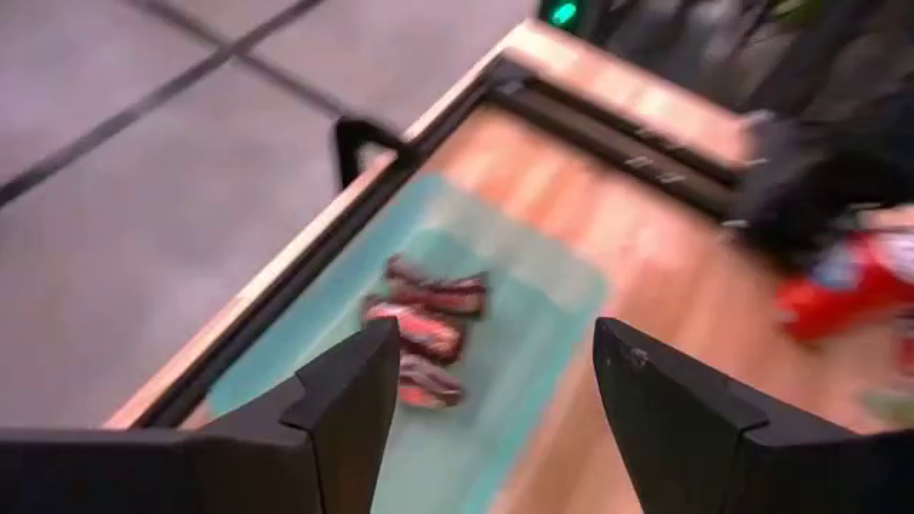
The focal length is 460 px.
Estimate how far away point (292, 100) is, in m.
1.730
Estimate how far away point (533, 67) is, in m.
0.574
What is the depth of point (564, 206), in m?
0.488
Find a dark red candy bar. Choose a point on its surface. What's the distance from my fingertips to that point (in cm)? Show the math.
Where the fingertips would meet: pixel (502, 341), depth ~ 11.0 cm
Dark red candy bar: pixel (449, 294), depth ~ 38.3 cm
Forward = object depth - fingertip depth = 38.3 - 11.0 = 27.3 cm
Right of the fingertips ~ -1.9 cm
Down from the fingertips ~ 0.9 cm
Total distance = sqrt(forward**2 + right**2 + down**2) = sqrt(27.3**2 + (-1.9)**2 + 0.9**2) = 27.4 cm
